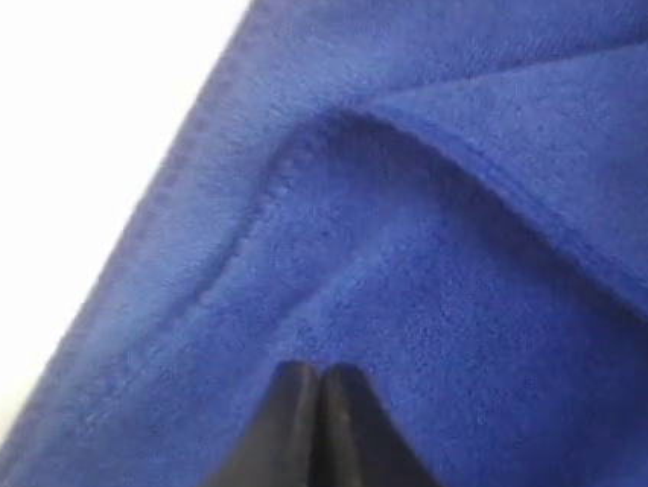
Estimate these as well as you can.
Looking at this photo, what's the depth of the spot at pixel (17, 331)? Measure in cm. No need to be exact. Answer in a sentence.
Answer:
As far as I can tell, the spot at pixel (17, 331) is 18 centimeters from the camera.
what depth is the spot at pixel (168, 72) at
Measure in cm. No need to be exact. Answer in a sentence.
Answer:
Seen from the camera, the spot at pixel (168, 72) lies at a depth of 17 centimeters.
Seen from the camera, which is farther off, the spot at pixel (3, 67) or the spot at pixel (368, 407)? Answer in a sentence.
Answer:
Comparing the spot at pixel (3, 67) with the spot at pixel (368, 407), the object at greater depth is the spot at pixel (3, 67).
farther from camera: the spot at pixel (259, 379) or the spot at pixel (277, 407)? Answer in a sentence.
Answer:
Seen from the camera, of the spot at pixel (259, 379) and the spot at pixel (277, 407) the further one is the spot at pixel (259, 379).
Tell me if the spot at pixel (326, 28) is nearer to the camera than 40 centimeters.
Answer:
yes
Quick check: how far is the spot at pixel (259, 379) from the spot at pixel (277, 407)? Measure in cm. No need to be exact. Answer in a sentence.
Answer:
The actual distance between the spot at pixel (259, 379) and the spot at pixel (277, 407) is close to 8 centimeters.
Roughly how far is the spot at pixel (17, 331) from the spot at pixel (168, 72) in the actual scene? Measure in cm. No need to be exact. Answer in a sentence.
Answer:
As the crow flies, the spot at pixel (17, 331) to the spot at pixel (168, 72) is 7 centimeters.
